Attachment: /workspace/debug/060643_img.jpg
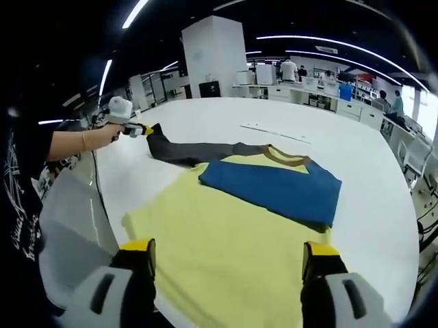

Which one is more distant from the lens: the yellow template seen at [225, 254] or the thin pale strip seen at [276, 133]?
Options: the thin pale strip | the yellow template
the thin pale strip
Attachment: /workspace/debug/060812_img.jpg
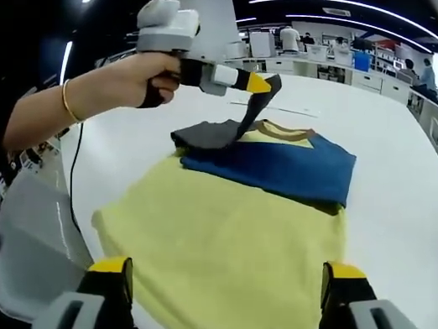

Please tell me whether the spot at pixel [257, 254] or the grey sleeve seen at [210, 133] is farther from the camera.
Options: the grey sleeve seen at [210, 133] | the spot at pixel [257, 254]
the grey sleeve seen at [210, 133]
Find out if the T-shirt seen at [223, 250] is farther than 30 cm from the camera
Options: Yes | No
No
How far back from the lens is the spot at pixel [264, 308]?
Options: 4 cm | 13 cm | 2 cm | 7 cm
13 cm
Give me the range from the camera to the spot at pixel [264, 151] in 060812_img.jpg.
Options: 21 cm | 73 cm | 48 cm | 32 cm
32 cm
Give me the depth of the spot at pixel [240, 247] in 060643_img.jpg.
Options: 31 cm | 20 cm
20 cm
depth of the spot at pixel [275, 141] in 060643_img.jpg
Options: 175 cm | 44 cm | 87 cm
44 cm
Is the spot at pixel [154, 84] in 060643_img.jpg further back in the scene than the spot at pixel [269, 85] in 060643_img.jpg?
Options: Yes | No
Yes
